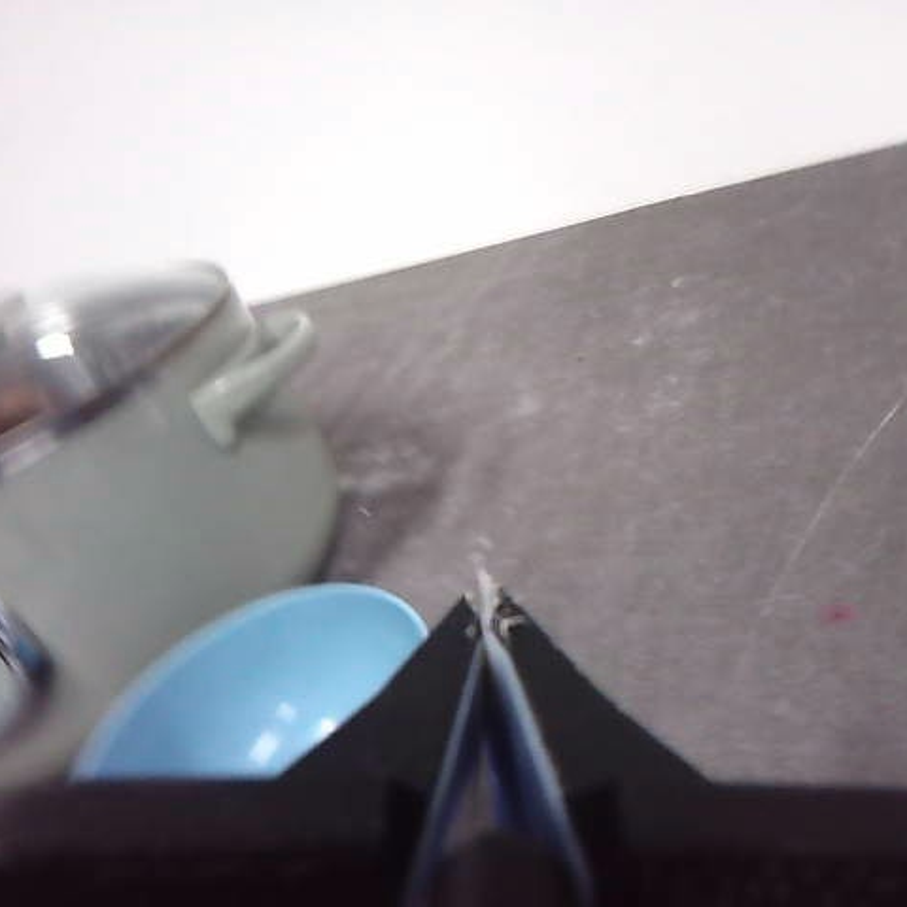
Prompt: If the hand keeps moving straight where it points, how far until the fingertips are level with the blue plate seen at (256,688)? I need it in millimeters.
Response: Looks like 142 mm.

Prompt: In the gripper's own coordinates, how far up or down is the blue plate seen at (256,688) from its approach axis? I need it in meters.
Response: Move the gripper 0.120 m down.

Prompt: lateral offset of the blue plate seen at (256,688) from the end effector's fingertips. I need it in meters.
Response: Close to 0.083 m left.

